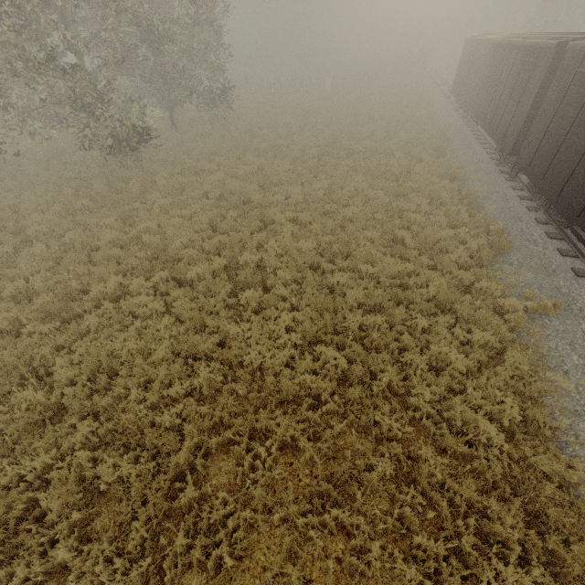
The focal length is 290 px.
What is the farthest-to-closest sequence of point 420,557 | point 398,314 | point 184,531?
point 398,314 → point 184,531 → point 420,557

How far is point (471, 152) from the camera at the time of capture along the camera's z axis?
1706 cm

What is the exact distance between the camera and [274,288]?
8492mm

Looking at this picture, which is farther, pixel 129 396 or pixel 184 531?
pixel 129 396

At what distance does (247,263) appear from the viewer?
9344 mm

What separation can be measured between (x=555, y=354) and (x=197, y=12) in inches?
885

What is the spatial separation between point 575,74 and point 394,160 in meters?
8.26

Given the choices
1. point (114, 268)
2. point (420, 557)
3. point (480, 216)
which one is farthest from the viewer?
point (480, 216)

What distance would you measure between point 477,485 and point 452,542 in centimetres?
132

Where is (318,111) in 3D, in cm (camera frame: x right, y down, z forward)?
(233, -1612, 2612)

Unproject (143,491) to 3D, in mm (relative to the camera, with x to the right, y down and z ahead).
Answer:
(-2293, 3069, 4516)

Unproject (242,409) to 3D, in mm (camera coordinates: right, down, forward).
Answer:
(-1014, 2372, 5953)

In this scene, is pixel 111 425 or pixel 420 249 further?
pixel 420 249

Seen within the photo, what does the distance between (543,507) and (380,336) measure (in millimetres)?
3910

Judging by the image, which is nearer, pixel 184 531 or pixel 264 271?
pixel 184 531

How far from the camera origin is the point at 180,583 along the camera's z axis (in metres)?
4.07

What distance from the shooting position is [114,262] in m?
8.84

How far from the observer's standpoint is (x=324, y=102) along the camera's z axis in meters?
30.7

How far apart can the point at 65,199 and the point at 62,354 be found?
30.1ft

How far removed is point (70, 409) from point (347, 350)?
5.60m

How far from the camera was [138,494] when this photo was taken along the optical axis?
460 cm
